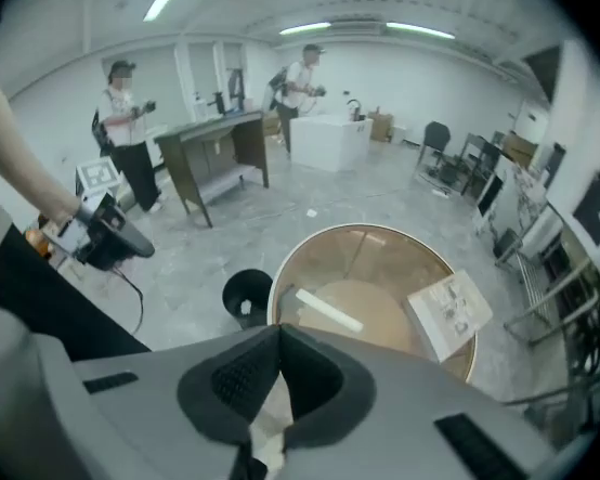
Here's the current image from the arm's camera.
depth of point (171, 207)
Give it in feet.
4.7 feet
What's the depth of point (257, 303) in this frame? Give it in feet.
2.6 feet
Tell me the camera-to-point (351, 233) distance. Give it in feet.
1.9 feet
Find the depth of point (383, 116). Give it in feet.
10.2 feet
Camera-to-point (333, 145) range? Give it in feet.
5.8 feet
